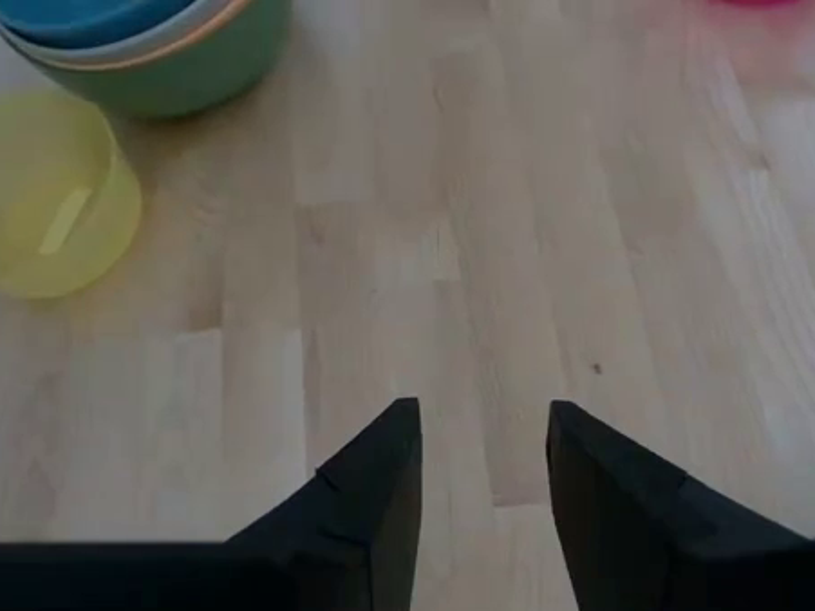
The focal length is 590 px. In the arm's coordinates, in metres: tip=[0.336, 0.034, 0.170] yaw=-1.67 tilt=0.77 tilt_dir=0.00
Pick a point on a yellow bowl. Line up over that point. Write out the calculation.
Yellow bowl: pixel (22, 188)
Going straight down, the gripper lands at: (483, 519)
Offset right in the picture: about -0.264 m
Offset up in the picture: about 0.186 m
Picture right, in the arm's axes = (cos(yaw), sin(yaw)) = (cos(-1.67), sin(-1.67)) = (-0.099, -0.995)
Picture up, in the arm's axes = (-sin(yaw), cos(yaw)) = (0.995, -0.099)
Move = offset right * picture right + offset up * picture up = -0.264 * (-0.099, -0.995) + 0.186 * (0.995, -0.099) = (0.211, 0.244) m
Goal = tip + move = (0.336, 0.034) + (0.211, 0.244) = (0.547, 0.278) m
Distance to move = sqrt(0.211^2 + 0.244^2) = 0.323 m
Lined up to begin with (within 0.02 m)? 0.323 >= 0.02, so no
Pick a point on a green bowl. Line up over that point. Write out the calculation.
Green bowl: pixel (167, 87)
Going straight down, the gripper lands at: (483, 519)
Offset right in the picture: about -0.159 m
Offset up in the picture: about 0.215 m
Picture right, in the arm's axes = (cos(yaw), sin(yaw)) = (cos(-1.67), sin(-1.67)) = (-0.099, -0.995)
Picture up, in the arm's axes = (-sin(yaw), cos(yaw)) = (0.995, -0.099)
Move = offset right * picture right + offset up * picture up = -0.159 * (-0.099, -0.995) + 0.215 * (0.995, -0.099) = (0.230, 0.137) m
Goal = tip + move = (0.336, 0.034) + (0.230, 0.137) = (0.566, 0.171) m
Distance to move = sqrt(0.230^2 + 0.137^2) = 0.268 m
Lined up to begin with (within 0.02 m)? 0.268 >= 0.02, so no
